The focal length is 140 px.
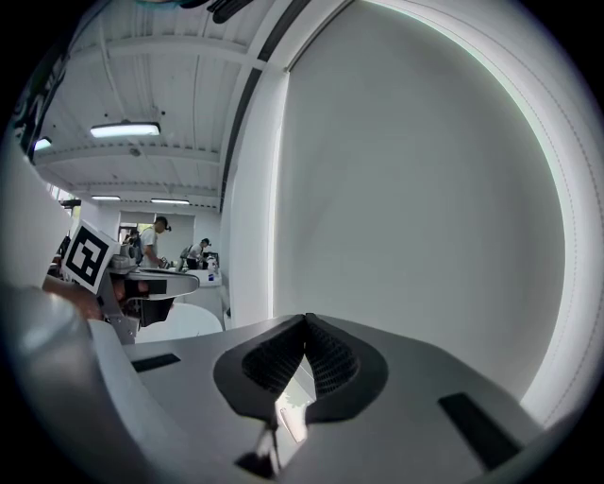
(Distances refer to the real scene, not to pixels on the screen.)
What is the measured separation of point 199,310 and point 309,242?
1.110 meters

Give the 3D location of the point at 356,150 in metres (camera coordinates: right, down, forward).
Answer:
(0.124, -0.208, 0.285)

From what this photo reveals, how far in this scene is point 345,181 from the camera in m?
0.314

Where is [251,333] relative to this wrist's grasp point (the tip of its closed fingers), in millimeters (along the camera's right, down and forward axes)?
(-23, 1, -33)

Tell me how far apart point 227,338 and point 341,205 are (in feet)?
1.065

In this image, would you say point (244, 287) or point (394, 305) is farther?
point (244, 287)

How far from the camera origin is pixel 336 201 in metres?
0.340

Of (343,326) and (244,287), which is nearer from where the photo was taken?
(343,326)

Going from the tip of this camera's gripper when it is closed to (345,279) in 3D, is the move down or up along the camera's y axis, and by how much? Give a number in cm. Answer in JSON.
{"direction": "down", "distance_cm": 3.2}

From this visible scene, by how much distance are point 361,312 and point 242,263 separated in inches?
21.59

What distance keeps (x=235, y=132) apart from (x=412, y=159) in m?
2.452

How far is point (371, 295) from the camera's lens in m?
0.248

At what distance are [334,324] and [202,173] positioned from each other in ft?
13.606

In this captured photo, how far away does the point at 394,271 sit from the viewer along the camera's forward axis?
21.5cm

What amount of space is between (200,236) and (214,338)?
19.743ft

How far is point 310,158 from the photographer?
1.462 feet

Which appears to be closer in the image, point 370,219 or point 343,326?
point 343,326

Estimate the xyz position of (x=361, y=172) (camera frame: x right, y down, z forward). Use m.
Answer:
(0.127, -0.146, 0.274)

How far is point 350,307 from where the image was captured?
289 mm

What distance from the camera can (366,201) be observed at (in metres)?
0.267

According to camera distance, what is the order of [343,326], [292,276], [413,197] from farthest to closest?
1. [292,276]
2. [413,197]
3. [343,326]

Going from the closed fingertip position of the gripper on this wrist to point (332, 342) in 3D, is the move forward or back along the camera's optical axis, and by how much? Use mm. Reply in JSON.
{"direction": "back", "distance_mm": 34}

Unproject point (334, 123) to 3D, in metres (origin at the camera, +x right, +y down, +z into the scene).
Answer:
(0.095, -0.347, 0.345)

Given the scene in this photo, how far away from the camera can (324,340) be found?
0.260 ft

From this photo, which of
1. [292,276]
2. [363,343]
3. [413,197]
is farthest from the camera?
[292,276]

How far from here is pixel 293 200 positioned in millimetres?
526

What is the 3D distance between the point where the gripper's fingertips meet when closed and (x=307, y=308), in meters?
0.362
